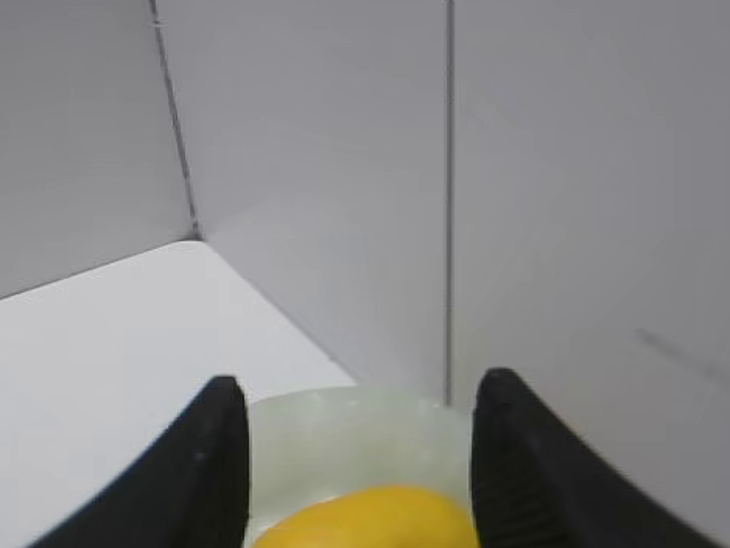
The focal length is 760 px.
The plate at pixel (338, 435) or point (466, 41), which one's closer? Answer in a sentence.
From the camera's viewpoint, the closer of point (466, 41) and the plate at pixel (338, 435) is point (466, 41).
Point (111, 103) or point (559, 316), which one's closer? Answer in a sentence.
From the camera's viewpoint, the closer of point (559, 316) and point (111, 103) is point (559, 316).
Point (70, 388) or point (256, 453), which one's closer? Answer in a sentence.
From the camera's viewpoint, the closer of point (256, 453) and point (70, 388) is point (256, 453).
